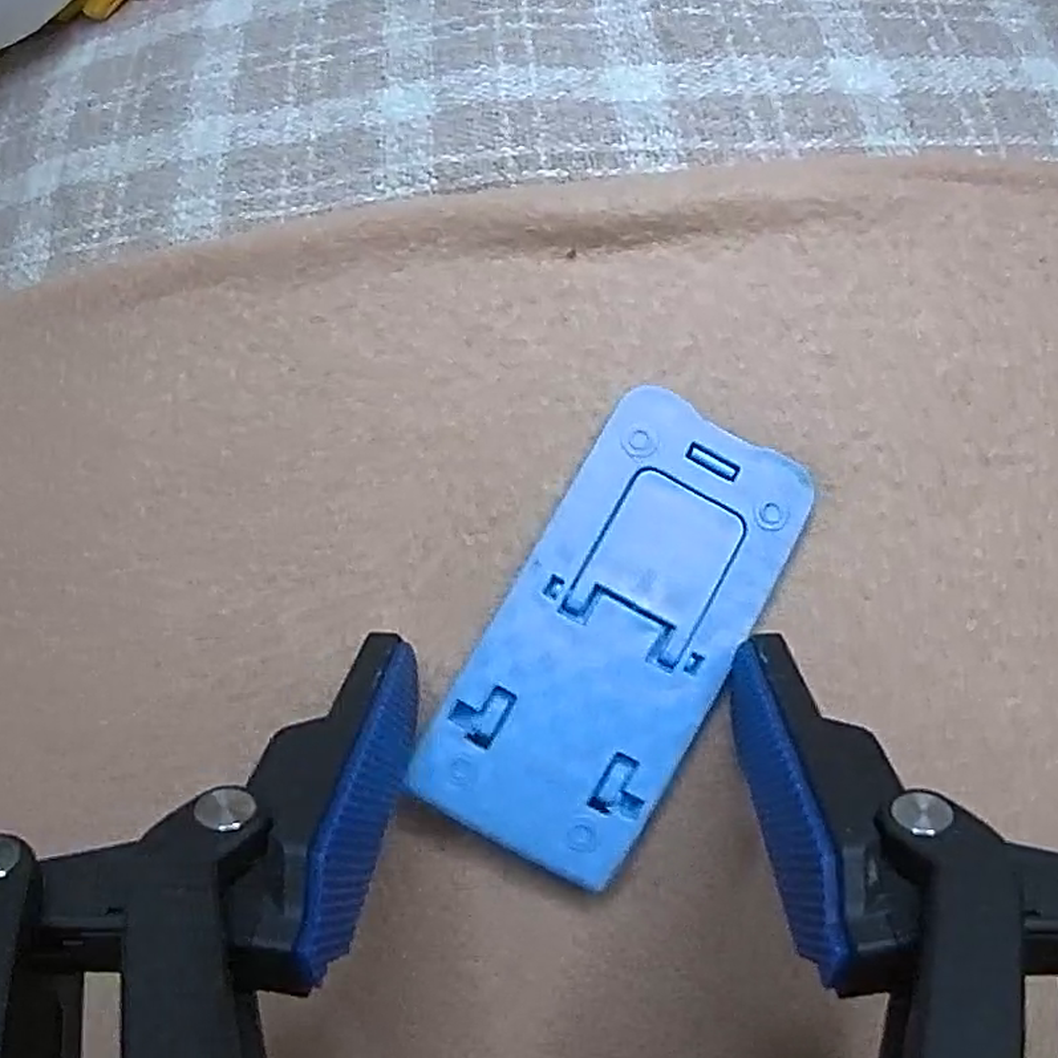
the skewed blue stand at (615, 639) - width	3.7 cm.
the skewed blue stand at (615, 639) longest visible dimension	7.6 cm.
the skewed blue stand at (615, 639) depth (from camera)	12.5 cm.
